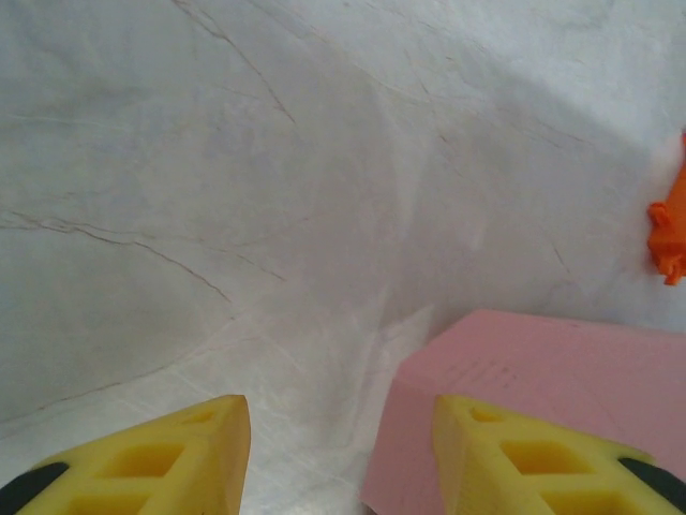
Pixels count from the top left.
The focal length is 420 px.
Q1. Tell me the distance between point column 655, row 114 and point column 366, row 77. (in cm) Round it.
A1. 21 centimeters

Q2. Estimate the distance that separates point column 373, row 359 and point column 128, row 21. (in cm) Round it.
A2. 12 centimeters

Q3. I want to know how far point column 389, row 23 is from the camera. (in cm) Round it.
A3. 14 centimeters

Q4. Camera distance of point column 128, row 21? (in cm) Round it.
A4. 10 centimeters

Q5. What is the direct line distance between point column 627, row 90 and point column 389, row 23? (in cm) Round it.
A5. 17 centimeters

Q6. From the camera, how far is point column 373, row 359? (in cm) Round it.
A6. 14 centimeters

Q7. Give me the range from the camera to point column 627, row 90. (in cm) Round it.
A7. 23 centimeters

